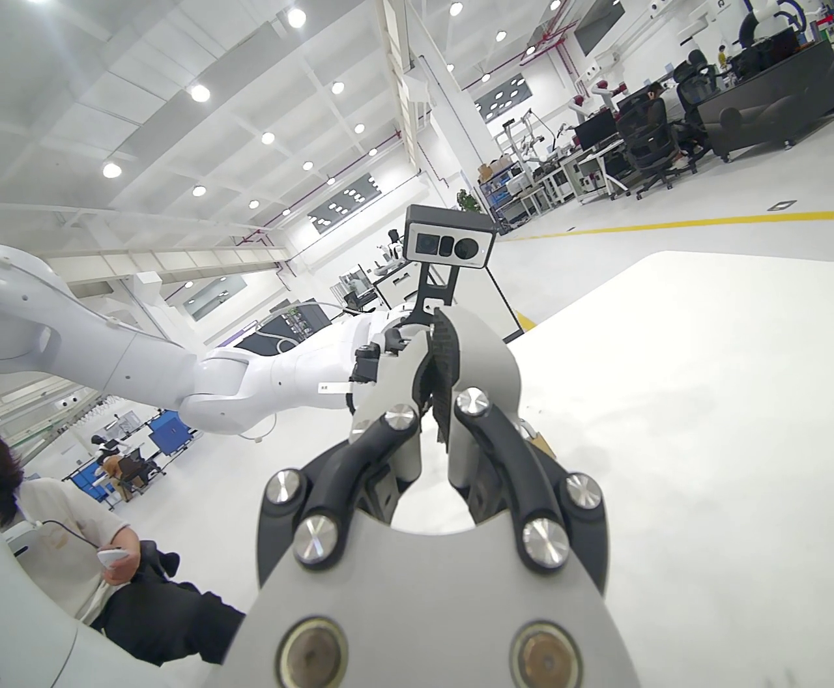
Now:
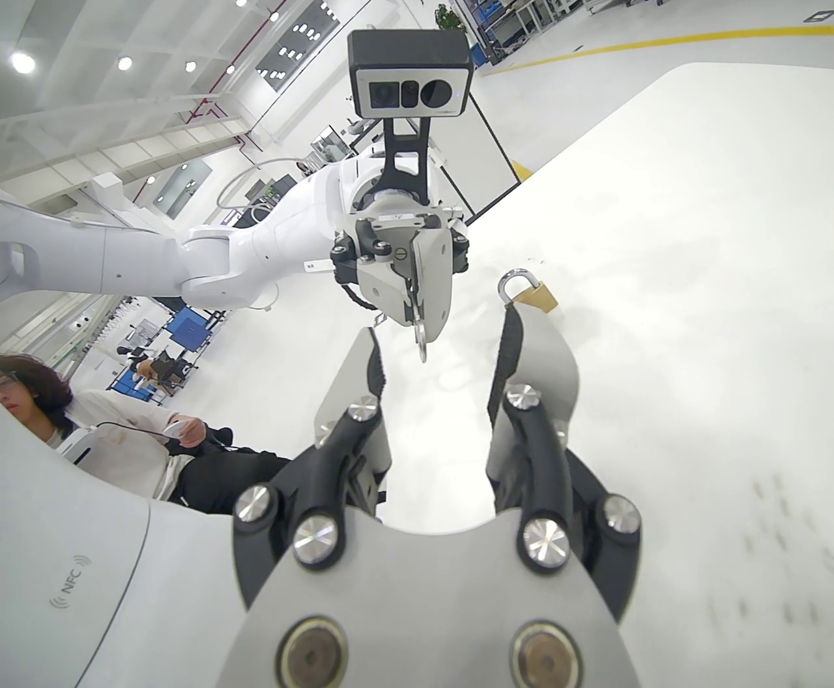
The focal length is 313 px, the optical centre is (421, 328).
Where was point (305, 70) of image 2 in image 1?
[347, 222]
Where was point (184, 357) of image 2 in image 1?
[155, 459]
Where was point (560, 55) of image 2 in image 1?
[556, 233]
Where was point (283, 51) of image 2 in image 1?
[332, 206]
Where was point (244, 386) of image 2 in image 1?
[210, 501]
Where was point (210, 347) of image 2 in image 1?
[186, 453]
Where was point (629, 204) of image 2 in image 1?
[627, 363]
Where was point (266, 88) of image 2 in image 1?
[312, 230]
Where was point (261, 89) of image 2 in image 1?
[308, 230]
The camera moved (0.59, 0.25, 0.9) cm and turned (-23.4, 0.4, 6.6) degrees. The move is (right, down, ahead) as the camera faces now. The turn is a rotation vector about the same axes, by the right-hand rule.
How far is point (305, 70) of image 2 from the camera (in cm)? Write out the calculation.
Match in image 1: (347, 222)
Lens distortion: too large to triangulate
Estimated depth: about 486.7 cm
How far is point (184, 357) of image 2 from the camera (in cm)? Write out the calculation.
Match in image 1: (155, 459)
Lens distortion: too large to triangulate
Estimated depth: about 477.8 cm
